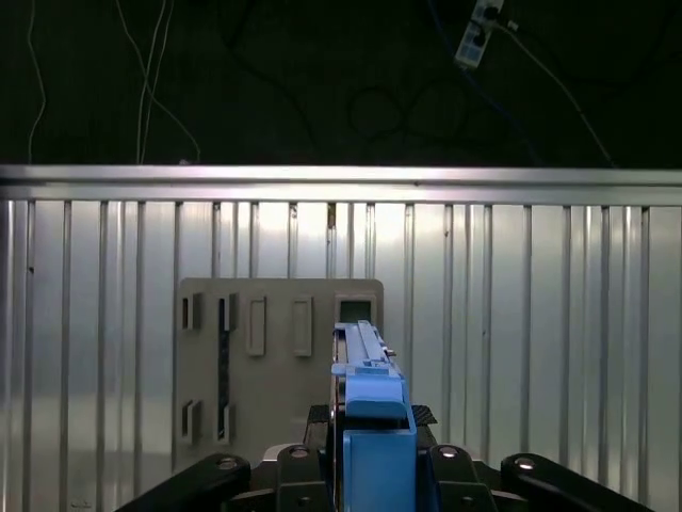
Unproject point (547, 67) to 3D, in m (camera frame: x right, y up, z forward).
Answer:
(0.630, 0.588, 1.265)

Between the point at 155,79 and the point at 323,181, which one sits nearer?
the point at 323,181

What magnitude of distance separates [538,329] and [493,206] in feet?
0.436

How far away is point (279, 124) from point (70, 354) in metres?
0.999

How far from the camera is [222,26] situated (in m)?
1.299

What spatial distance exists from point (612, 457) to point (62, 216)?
62.0 centimetres

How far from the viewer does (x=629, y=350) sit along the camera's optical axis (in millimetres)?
424

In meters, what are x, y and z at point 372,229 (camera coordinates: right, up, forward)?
(0.034, 0.033, 0.437)

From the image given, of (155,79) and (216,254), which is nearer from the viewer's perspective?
(216,254)

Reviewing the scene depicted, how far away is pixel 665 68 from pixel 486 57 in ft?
1.787

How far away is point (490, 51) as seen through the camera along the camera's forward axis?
1266 mm

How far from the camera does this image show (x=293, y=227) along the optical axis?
1.446ft

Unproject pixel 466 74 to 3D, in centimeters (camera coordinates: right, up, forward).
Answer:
(38.4, 56.8, 126.8)

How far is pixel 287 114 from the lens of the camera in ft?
4.223

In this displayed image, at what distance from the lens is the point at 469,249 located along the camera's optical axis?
433 millimetres

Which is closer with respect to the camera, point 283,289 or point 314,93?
point 283,289

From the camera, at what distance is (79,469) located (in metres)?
0.439

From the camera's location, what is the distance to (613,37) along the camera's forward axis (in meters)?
1.266

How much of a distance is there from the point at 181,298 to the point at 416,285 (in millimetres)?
232

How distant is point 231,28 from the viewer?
1298mm

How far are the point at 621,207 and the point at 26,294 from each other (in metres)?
0.627
